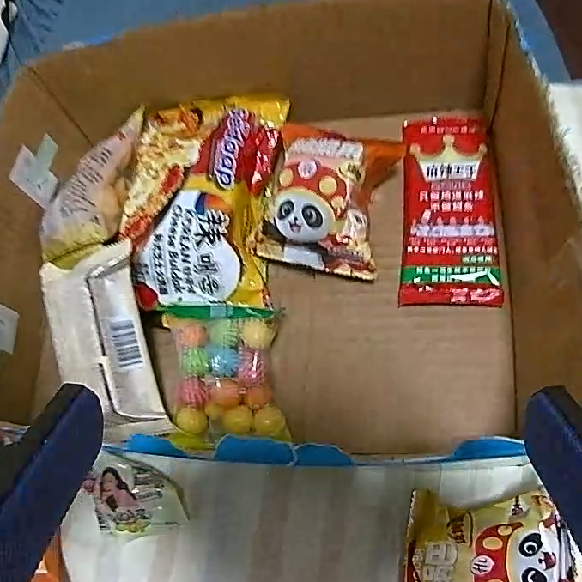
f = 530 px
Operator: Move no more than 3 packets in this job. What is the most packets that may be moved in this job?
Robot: No more than 3 packets may be moved.
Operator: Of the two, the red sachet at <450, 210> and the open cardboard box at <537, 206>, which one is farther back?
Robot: The red sachet, I'd say.
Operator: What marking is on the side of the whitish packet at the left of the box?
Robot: A black-and-white barcode
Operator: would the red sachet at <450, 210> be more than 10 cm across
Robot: no
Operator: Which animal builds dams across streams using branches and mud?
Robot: Beavers build dams across streams using branches and mud.
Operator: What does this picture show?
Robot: An open cardboard box holding several colourful snack packets, with more packets lying outside it and dark gripper fingers at the lower edges.
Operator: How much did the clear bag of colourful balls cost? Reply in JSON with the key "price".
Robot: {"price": "can't tell from the photo"}
